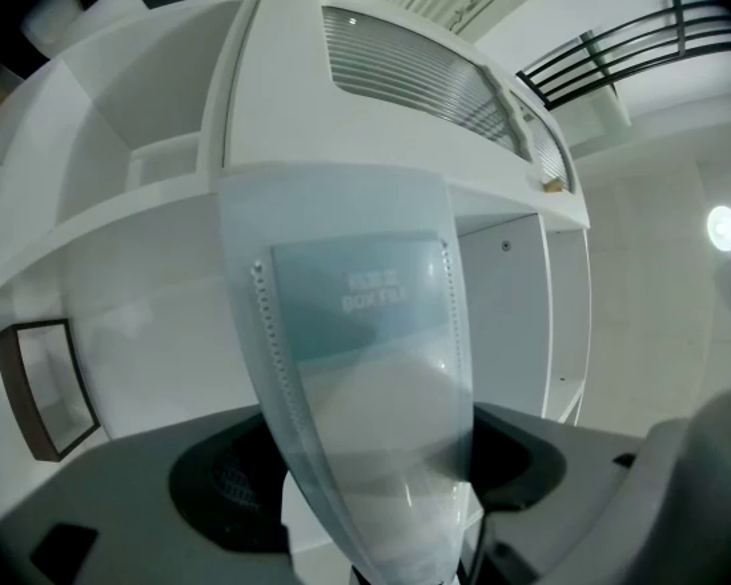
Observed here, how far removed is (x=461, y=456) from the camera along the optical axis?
0.264 feet

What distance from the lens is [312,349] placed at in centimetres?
6.9

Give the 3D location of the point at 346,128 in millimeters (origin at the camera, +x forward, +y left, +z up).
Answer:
(97, 11, 93)

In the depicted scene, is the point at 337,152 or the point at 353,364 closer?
the point at 353,364

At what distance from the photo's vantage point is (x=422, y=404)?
0.255 feet

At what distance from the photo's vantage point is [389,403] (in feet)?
0.244

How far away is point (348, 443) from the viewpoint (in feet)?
0.227

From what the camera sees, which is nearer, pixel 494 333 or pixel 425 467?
pixel 425 467

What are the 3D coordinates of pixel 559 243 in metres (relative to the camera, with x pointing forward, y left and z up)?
(0.375, -0.484, 0.133)

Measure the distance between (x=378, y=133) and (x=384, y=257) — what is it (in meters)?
0.087

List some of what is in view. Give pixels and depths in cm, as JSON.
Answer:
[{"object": "box file", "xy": [362, 408], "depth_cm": 7.2}]

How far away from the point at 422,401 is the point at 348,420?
33 millimetres

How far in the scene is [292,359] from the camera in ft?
0.219

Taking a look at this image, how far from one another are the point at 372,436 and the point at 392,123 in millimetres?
173

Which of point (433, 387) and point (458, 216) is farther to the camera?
point (458, 216)

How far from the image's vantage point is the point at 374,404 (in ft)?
0.239

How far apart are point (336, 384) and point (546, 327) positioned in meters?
0.300

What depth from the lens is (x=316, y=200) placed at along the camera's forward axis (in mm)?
72
